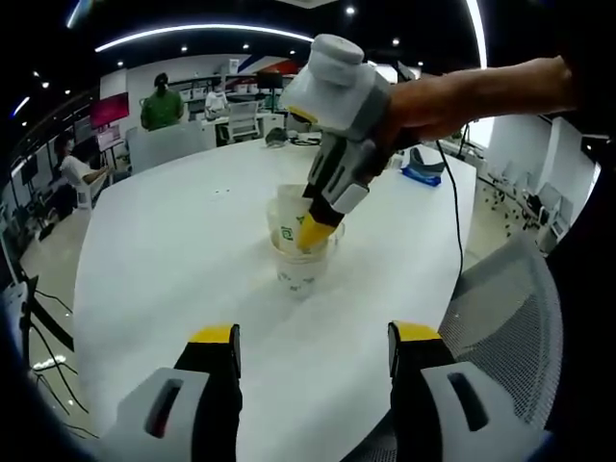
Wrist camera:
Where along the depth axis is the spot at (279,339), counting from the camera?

233 millimeters

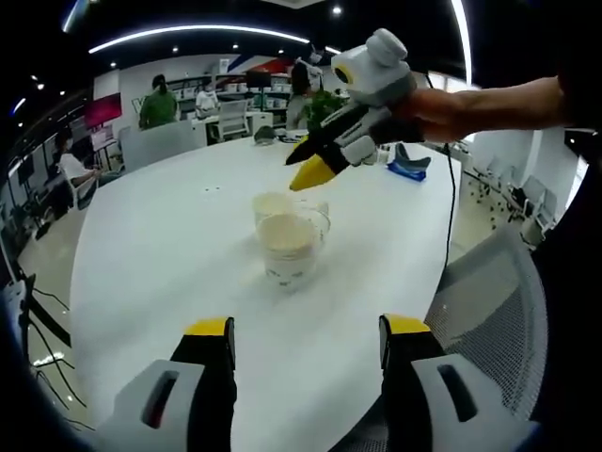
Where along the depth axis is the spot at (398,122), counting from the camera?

188 millimeters

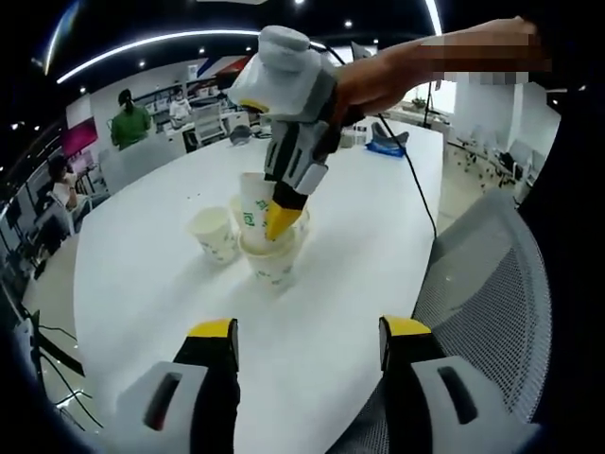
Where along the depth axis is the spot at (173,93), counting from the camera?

3305 millimeters

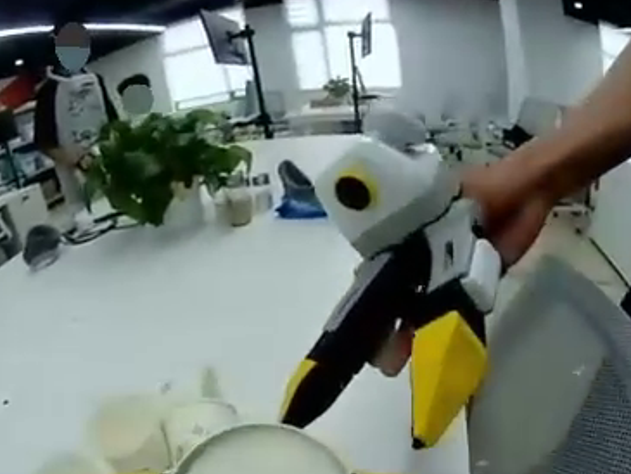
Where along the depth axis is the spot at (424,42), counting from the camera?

4663 millimeters

